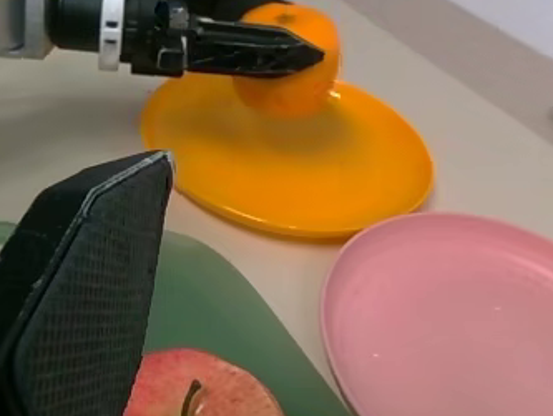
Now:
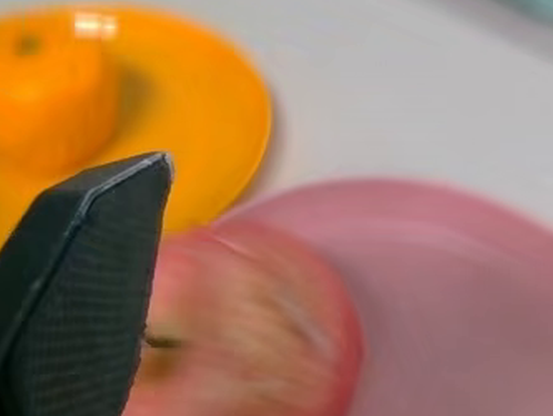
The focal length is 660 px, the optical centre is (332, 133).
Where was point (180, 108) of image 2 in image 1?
[364, 151]
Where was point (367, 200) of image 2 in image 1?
[490, 238]
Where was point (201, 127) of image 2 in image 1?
[379, 166]
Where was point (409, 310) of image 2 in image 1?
[510, 309]
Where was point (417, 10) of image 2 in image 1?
[535, 140]
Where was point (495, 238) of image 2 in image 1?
out of view
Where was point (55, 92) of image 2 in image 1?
[305, 110]
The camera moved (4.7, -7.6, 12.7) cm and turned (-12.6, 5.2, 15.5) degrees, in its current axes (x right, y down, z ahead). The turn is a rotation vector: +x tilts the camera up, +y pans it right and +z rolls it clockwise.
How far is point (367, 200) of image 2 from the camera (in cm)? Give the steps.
Same point in image 1: (490, 238)
Lens distortion: small
Without the rotation = (490, 238) rotated by (12.6, -5.2, -15.5) degrees = (430, 56)
Disparity in y = 56 - 200 = -144 px
Pixels from centre = 56 - 133 = -77 px
Depth = (focal length * move down - pixels from centre * move ahead) / disparity = (660 * (-7.6) - (-77) * 12.7) / (-144) = (-5016 - (-977.9)) / (-144) = -4038.1 / (-144) = 28.0 cm
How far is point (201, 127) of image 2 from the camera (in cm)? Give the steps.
Same point in image 1: (379, 166)
Lens distortion: small
Without the rotation = (379, 166) rotated by (12.6, -5.2, -15.5) degrees = (307, 16)
Disparity in y = 16 - 127 = -111 px
Pixels from centre = 16 - 133 = -117 px
Depth = (focal length * move down - pixels from centre * move ahead) / disparity = (660 * (-7.6) - (-117) * 12.7) / (-111) = (-5016 - (-1485.9)) / (-111) = -3530.1 / (-111) = 31.8 cm
